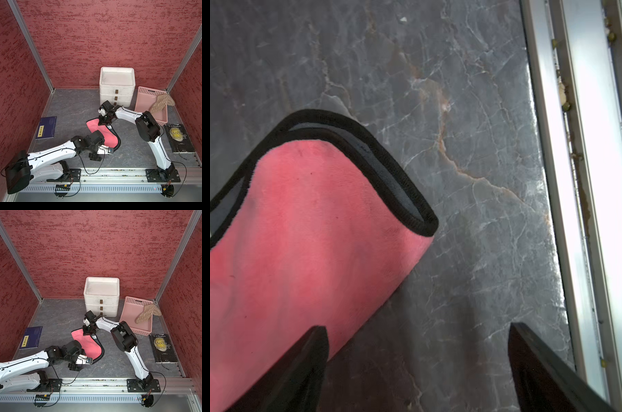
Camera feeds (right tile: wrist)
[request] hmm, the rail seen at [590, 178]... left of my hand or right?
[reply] Right, no doubt.
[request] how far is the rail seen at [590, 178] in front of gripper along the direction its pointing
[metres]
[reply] Approx. 0.069 m.
